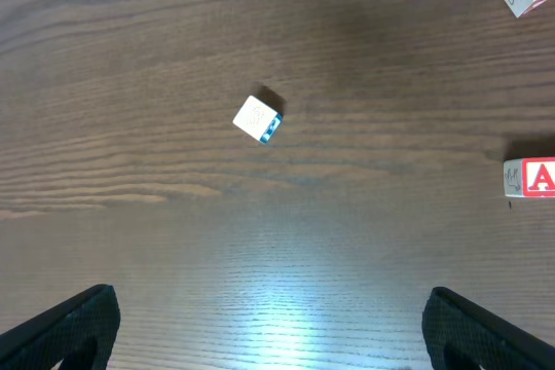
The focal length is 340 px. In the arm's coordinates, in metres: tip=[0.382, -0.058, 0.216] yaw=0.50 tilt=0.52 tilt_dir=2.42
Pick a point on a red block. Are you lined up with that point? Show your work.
Red block: at (545, 170)
Where the gripper would land: (312, 229)
Gap right in the image ≈ 0.176 m
Gap up in the image ≈ 0.053 m
Image right, in the arm's axes = (cos(yaw), sin(yaw)) = (cos(0.50), sin(0.50)) = (0.878, 0.479)
Image up, in the arm's axes = (-sin(yaw), cos(yaw)) = (-0.479, 0.878)
Move = gap right × image right + gap up × image up = 0.176 × (0.878, 0.479) + 0.053 × (-0.479, 0.878) = (0.129, 0.131) m
New position = tip + move = (0.382, -0.058) + (0.129, 0.131) = (0.511, 0.073) m
Length of the move = √(0.129² + 0.131²) = 0.184 m
Lined up (within 0.02 m)? 0.184 ≥ 0.02, so no
